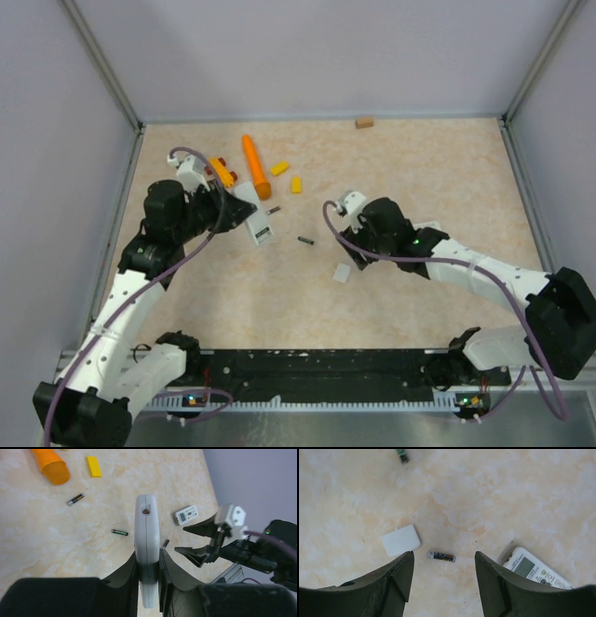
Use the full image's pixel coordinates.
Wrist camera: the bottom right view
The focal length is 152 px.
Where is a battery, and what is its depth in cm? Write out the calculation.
Pixel: (441, 556)
Edges: (427, 554), (455, 559)
Apparent size = sqrt((455 - 427)^2 + (559 - 554)^2) = 28 px
Actual size ≈ 4.2 cm
Depth = focal length * actual size / apparent size = 152 * 4.2 / 28 = 22.8 cm
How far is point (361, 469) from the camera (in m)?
0.202
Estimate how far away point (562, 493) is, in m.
0.246
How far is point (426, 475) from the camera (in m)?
0.214
